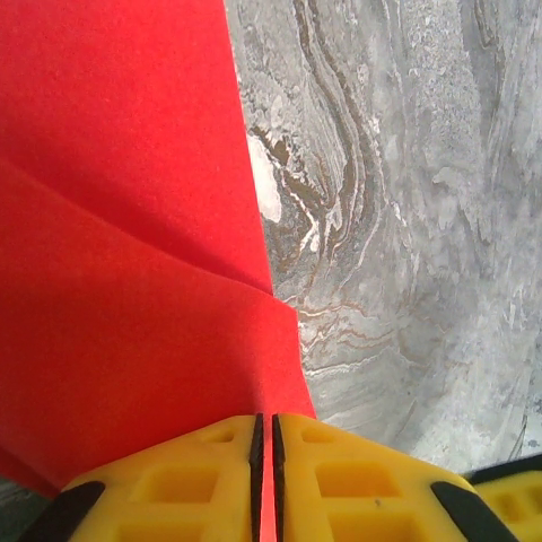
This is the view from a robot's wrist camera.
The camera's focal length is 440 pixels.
In a straight line, how far is the red layers at (64, 226) from the fingertips in centimeters? Just the number.
Answer: 6.0
